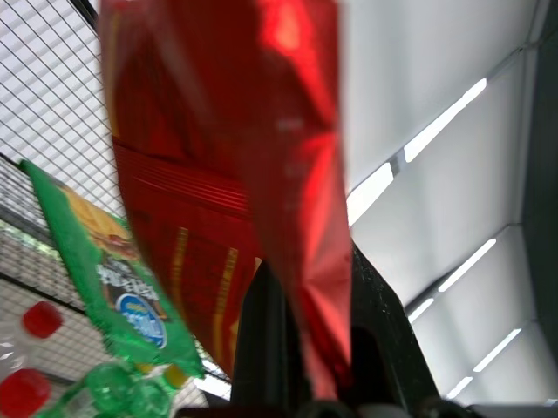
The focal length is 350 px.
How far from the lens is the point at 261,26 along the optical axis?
0.263ft

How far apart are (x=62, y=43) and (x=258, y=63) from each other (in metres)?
0.75

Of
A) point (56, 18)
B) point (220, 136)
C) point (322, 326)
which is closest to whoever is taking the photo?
point (322, 326)

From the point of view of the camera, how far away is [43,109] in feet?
2.24

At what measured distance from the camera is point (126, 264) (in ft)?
0.93

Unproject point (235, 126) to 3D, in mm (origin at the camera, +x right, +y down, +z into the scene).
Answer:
(-11, -22, 91)

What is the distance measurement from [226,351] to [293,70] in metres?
0.10

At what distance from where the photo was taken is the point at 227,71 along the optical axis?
0.290ft

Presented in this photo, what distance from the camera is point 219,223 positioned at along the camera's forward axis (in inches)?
4.17

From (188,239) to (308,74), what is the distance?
0.218 ft

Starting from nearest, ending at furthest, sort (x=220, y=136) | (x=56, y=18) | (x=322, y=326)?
(x=322, y=326) < (x=220, y=136) < (x=56, y=18)

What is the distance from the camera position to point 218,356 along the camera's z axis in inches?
5.03

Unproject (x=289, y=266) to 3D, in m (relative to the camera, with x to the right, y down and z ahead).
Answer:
(0.002, 0.013, 0.077)

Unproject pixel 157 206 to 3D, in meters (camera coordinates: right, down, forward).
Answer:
(-0.042, -0.001, 0.119)

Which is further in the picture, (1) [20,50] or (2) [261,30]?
(1) [20,50]

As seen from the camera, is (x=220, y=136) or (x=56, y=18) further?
(x=56, y=18)

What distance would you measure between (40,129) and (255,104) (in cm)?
78.9

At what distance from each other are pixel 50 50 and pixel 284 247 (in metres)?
0.78

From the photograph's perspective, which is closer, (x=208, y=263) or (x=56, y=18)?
(x=208, y=263)

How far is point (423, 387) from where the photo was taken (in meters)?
0.06

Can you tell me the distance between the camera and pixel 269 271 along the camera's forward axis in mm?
83

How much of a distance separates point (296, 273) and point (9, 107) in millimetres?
819

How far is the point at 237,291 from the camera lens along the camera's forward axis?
0.375 feet
